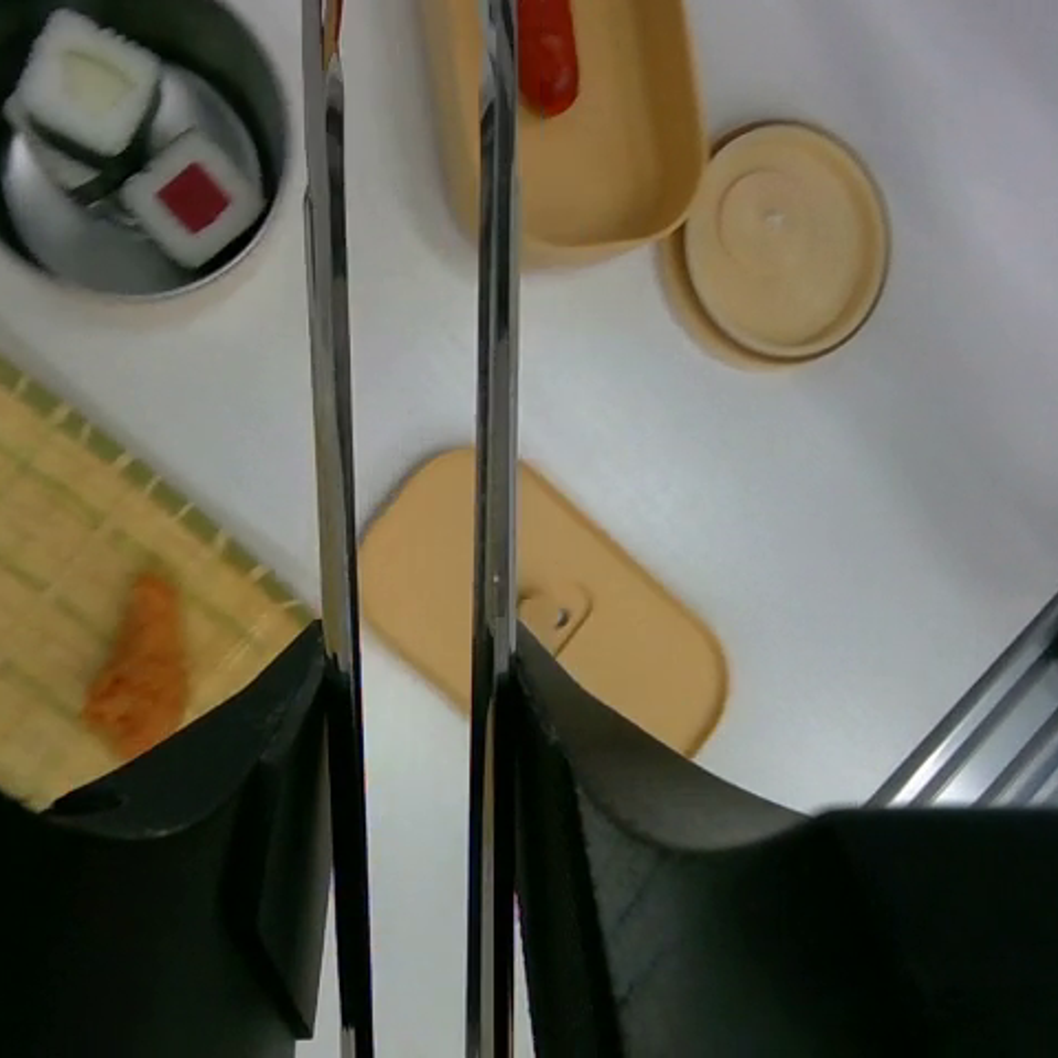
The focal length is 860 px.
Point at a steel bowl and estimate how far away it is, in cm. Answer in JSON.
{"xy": [219, 78], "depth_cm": 32.8}
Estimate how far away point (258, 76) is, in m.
0.315
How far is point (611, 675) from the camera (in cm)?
39.6
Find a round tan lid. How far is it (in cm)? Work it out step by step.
Location: (783, 236)
Opposite edges: (745, 349), (830, 140)
Apparent span = √((830 - 745)² + (349 - 140)²) = 226 px
True span ≈ 10.6 cm
Depth = focal length × true span / apparent span = 860 × 10.6 / 226 = 40.3 cm
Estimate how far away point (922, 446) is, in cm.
42.9
